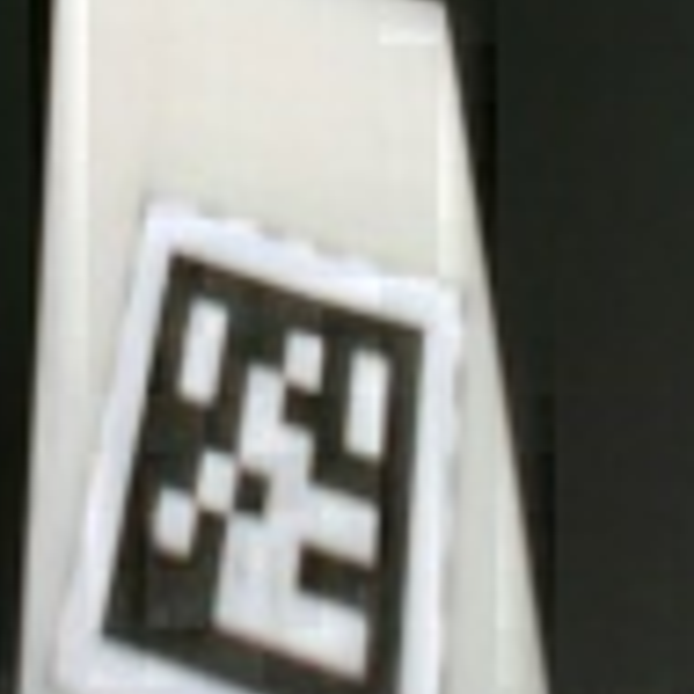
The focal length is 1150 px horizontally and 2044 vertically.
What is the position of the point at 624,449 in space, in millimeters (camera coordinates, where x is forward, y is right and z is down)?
(144, 33, 7)

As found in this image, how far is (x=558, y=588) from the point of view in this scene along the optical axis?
0.136 meters

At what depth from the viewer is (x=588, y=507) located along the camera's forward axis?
141mm

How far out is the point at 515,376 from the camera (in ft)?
0.480

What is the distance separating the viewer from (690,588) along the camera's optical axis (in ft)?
0.456

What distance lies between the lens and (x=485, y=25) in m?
0.168

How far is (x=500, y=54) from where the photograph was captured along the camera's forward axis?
166mm

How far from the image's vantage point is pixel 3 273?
0.142 metres

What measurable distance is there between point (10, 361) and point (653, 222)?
84 millimetres

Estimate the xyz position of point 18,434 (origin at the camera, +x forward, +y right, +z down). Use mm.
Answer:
(134, -39, 6)

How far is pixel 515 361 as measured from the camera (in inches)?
5.80

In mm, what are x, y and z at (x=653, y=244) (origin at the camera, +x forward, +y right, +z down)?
(156, 40, -8)

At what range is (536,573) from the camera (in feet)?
0.447

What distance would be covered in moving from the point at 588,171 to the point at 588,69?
11mm
